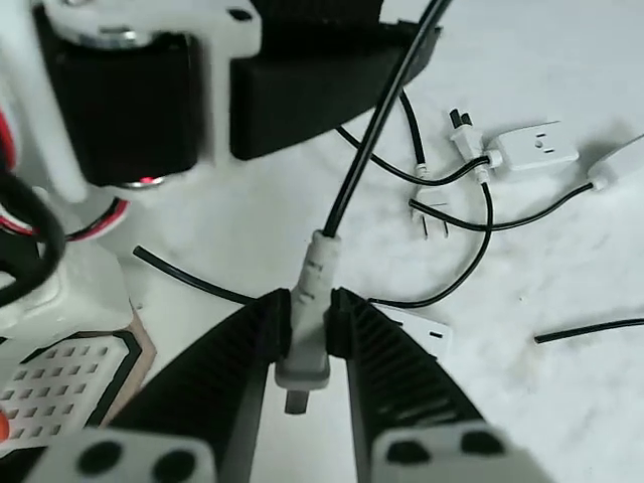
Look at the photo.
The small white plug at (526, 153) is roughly 3.0 cm across.
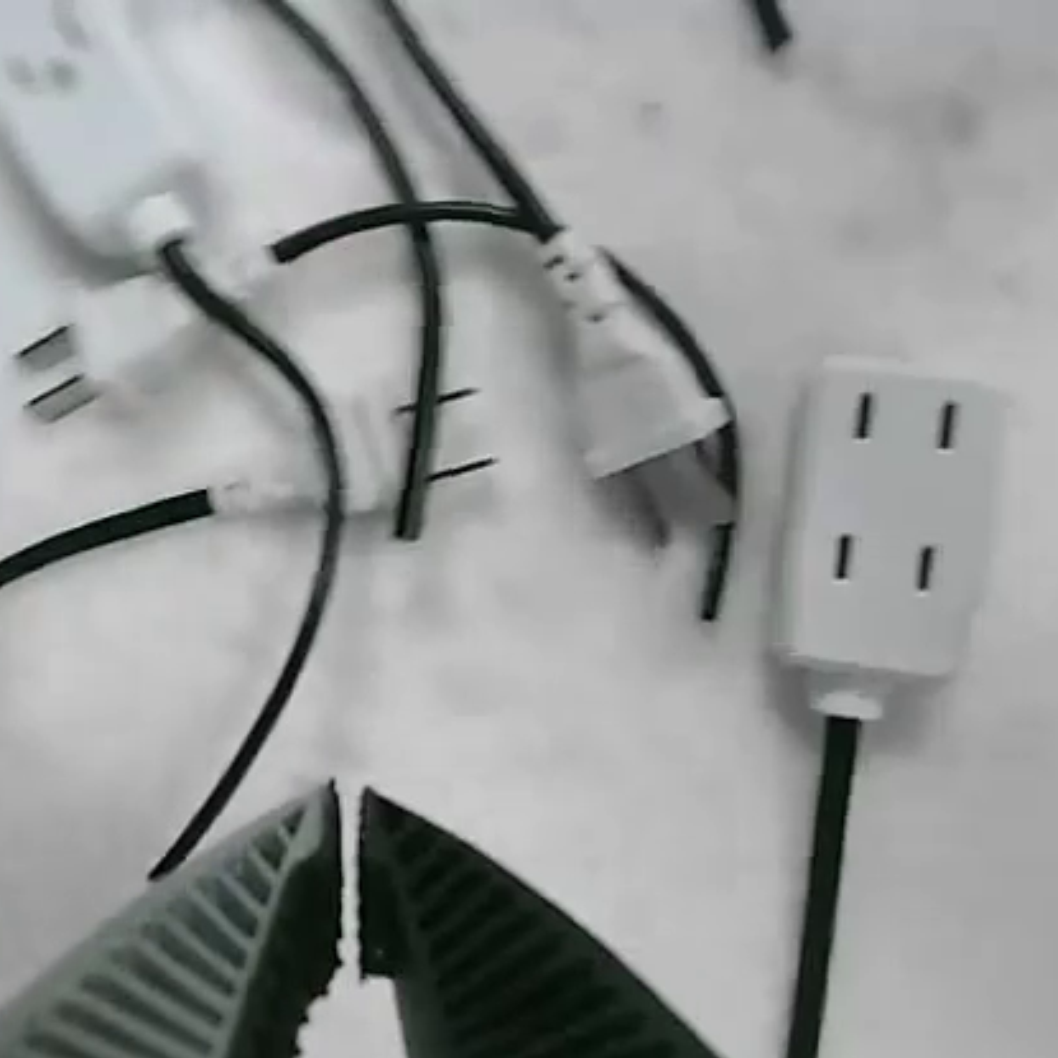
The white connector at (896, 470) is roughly 3.0 cm across.
